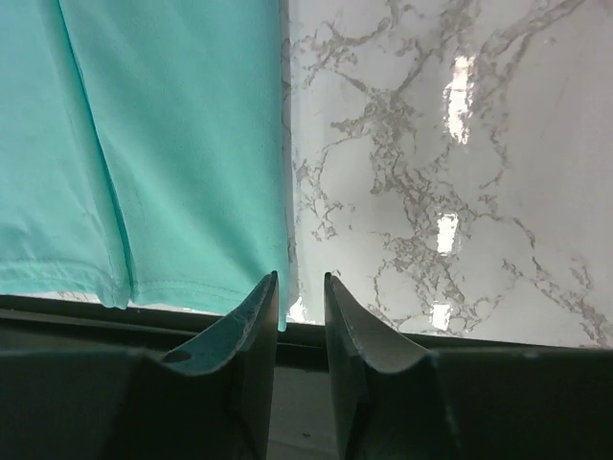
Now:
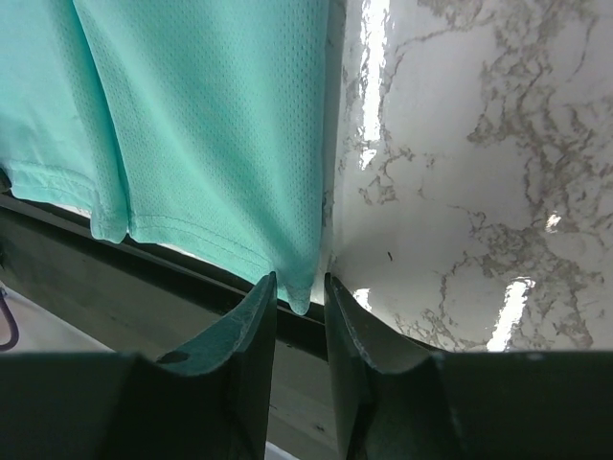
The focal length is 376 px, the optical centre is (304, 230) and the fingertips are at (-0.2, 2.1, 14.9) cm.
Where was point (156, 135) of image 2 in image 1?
[155, 219]
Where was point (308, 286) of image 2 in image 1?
[284, 307]
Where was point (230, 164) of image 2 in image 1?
[216, 228]
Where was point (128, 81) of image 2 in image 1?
[135, 182]
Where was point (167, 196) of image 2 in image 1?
[164, 263]
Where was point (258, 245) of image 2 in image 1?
[244, 286]
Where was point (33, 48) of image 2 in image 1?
[39, 166]
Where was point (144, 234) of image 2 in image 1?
[145, 297]
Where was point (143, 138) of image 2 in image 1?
[145, 222]
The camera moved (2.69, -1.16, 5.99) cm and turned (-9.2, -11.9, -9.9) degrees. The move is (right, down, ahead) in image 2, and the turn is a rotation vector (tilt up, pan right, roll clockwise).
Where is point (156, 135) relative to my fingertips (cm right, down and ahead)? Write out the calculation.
In image 1: (155, 219)
Lens distortion: small
Corrected for the turn = (155, 219) rotated by (9.2, 11.9, 9.9) degrees = (246, 142)
Disparity in x = 246 - 156 = 90 px
Pixels from centre = 246 - 304 = -58 px
Depth = (focal length * move right - pixels from centre * move ahead) / disparity = (376 * 2.69 - (-58) * 5.99) / 90 = (1011.44 - (-347.42)) / 90 = 1358.86 / 90 = 15.1 cm
Right of the camera = (x - centre x) * depth / focal length = (156 - 304) * 15.1 / 376 = -5.9 cm
Down from the camera = (y - centre y) * depth / focal length = (135 - 230) * 15.1 / 376 = -3.8 cm
Offset = (right, down, depth) - fingertips = (-5.9, -3.8, 15.1) - (-0.2, 2.1, 14.9) = (-5.7, -5.9, 0.2) cm
Is that point where the fingertips would close? no
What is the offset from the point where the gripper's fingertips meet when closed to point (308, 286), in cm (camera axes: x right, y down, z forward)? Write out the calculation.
In image 1: (284, 307)
Lens distortion: small
Corrected for the turn = (284, 307) rotated by (9.2, 11.9, 9.9) degrees = (354, 248)
Disparity in x = 354 - 308 = 46 px
Pixels from centre = 354 - 304 = 50 px
Depth = (focal length * move right - pixels from centre * move ahead) / disparity = (376 * 2.69 - 50 * 5.99) / 46 = (1011.44 - 299.5) / 46 = 711.94 / 46 = 15.5 cm
Right of the camera = (x - centre x) * depth / focal length = (308 - 304) * 15.5 / 376 = 0.2 cm
Down from the camera = (y - centre y) * depth / focal length = (286 - 230) * 15.5 / 376 = 2.3 cm
Offset = (right, down, depth) - fingertips = (0.2, 2.3, 15.5) - (-0.2, 2.1, 14.9) = (0.4, 0.2, 0.6) cm
Is that point where the fingertips would close? yes
